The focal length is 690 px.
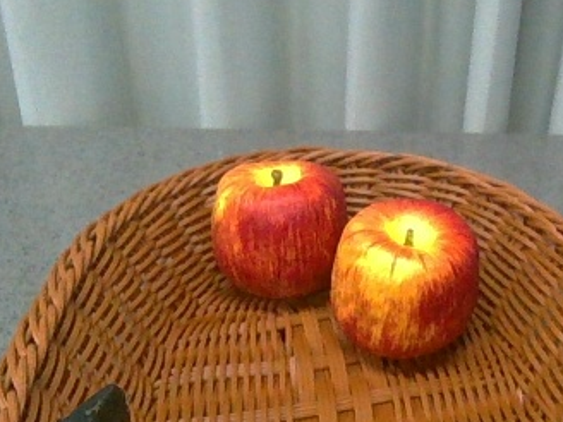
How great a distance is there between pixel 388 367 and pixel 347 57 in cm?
37.3

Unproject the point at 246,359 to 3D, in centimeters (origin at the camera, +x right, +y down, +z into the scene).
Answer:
(-1.6, 7.1, 32.5)

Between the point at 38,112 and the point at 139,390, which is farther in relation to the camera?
the point at 38,112

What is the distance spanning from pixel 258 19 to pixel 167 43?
89 mm

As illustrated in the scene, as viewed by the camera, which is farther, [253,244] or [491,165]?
[491,165]

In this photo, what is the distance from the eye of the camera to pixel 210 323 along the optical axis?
352mm

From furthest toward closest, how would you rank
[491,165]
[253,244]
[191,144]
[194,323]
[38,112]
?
[38,112]
[191,144]
[491,165]
[194,323]
[253,244]

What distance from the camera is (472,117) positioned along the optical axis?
0.628 meters

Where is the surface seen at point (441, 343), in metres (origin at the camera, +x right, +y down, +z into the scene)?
(0.072, 0.059, 0.298)

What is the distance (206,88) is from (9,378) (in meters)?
0.426

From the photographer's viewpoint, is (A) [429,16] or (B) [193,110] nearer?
(A) [429,16]

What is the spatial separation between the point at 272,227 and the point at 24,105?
0.421 m

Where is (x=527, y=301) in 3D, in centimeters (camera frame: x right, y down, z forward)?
(11.6, 4.2, 31.3)

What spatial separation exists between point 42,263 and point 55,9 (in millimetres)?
280

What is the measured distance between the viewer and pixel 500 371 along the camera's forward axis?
306 millimetres

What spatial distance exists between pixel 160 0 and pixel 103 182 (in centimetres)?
19.0

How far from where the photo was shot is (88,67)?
2.120 feet

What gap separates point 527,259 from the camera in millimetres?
323

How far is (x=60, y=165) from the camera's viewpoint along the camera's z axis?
57.3 centimetres

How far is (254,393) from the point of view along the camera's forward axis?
303 mm

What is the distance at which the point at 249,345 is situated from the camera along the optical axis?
334 mm

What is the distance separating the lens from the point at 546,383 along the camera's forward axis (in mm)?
282

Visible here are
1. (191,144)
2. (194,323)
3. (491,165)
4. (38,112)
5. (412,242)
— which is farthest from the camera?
(38,112)
